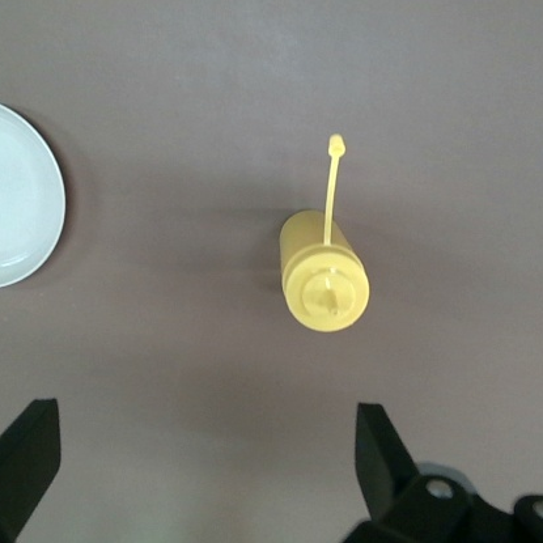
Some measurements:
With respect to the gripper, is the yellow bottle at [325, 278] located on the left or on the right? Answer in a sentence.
I'd say right.
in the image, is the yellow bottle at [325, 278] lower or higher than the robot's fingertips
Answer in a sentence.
In the image, the yellow bottle at [325, 278] appears higher than the robot's fingertips.
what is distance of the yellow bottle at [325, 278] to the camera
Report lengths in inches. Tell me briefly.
Depth: 14.0 inches.
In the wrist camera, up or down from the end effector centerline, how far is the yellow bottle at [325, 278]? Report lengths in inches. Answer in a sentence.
You need 0.2 inches up.
